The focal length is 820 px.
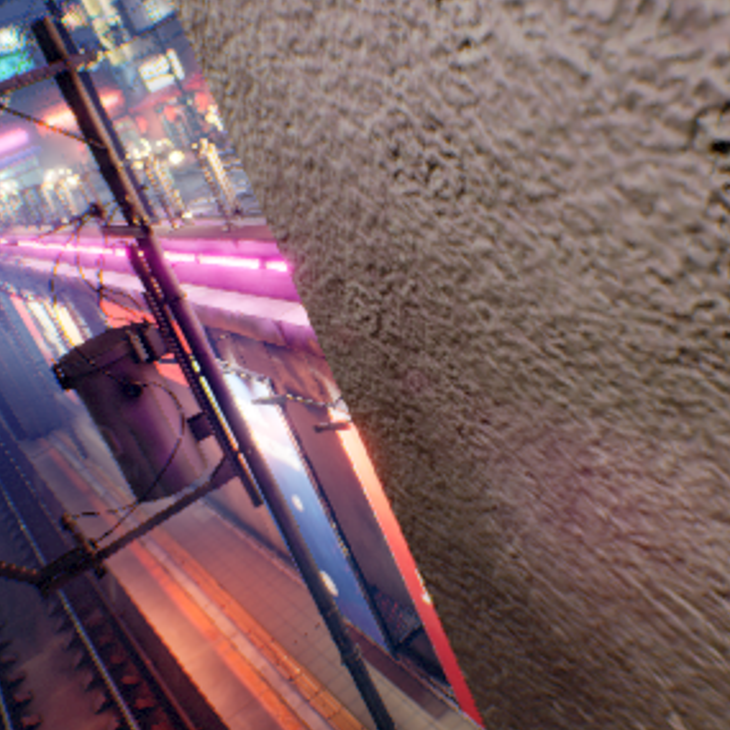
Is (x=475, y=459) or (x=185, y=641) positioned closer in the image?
(x=475, y=459)

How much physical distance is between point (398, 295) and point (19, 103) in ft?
209

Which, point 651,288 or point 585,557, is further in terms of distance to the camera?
point 585,557

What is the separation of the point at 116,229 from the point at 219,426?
2.32 metres

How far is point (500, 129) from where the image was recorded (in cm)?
116

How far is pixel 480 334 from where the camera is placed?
1.48 m

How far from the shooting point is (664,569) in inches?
54.6

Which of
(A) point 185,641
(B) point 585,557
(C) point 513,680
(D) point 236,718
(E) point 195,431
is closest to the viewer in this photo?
(B) point 585,557

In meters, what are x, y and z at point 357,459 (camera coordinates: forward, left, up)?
(8.50, 0.08, -0.97)

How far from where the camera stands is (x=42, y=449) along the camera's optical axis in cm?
2917

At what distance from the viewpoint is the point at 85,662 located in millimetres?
18589

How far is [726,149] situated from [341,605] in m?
11.9

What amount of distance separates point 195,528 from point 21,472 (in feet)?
47.2

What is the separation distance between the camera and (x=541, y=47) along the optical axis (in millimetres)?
1026

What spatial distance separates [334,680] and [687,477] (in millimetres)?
13028

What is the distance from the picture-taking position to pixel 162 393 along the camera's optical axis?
8058mm

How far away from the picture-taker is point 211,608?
16.4 m

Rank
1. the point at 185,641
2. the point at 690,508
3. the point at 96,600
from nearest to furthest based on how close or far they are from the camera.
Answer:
the point at 690,508 → the point at 185,641 → the point at 96,600

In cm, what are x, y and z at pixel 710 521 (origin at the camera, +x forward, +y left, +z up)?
(123, -52, -23)

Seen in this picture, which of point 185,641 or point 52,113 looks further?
point 52,113

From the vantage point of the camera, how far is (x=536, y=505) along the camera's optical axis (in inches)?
64.2

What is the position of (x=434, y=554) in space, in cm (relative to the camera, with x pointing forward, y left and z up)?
(222, -19, -51)

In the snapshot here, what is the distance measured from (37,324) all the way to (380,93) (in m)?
26.5
